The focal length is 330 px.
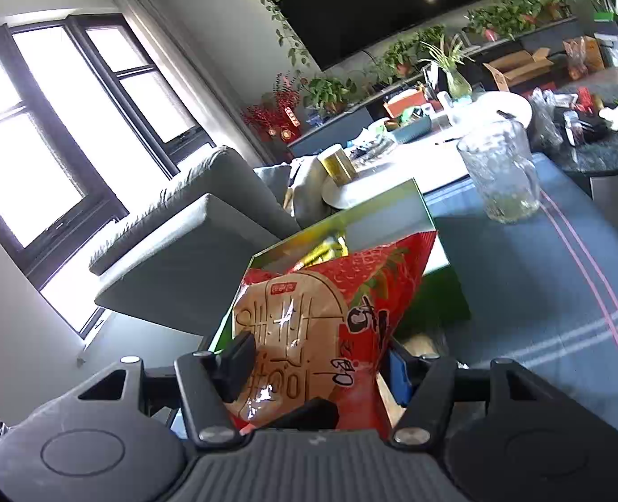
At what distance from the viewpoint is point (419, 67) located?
1982mm

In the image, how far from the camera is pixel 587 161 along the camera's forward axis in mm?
543

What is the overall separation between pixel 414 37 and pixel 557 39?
1.101 m

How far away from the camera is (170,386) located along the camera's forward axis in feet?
0.268

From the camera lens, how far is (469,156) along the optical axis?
0.302 meters

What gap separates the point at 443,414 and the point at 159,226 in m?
0.770

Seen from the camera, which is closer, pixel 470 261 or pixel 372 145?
pixel 470 261

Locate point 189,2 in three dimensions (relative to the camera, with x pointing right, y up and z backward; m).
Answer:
(-0.969, 2.019, -2.001)

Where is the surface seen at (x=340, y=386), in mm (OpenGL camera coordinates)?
(11, -48, -110)

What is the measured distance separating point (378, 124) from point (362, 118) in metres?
1.119

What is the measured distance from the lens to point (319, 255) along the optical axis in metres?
0.430

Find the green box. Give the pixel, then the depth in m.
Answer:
(441,293), 0.254 m

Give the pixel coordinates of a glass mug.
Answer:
(504, 177)

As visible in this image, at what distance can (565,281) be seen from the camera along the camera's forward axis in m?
0.223

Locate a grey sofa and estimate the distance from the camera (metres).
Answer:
(187,239), 0.642 metres

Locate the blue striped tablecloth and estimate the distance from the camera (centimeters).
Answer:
(557, 297), 21.9 centimeters

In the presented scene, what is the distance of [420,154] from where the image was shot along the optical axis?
0.877m

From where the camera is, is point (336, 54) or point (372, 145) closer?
point (372, 145)

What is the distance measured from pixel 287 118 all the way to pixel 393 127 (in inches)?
58.99

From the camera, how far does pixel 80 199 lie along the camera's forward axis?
4.158 feet

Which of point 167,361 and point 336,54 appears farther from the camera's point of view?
point 336,54
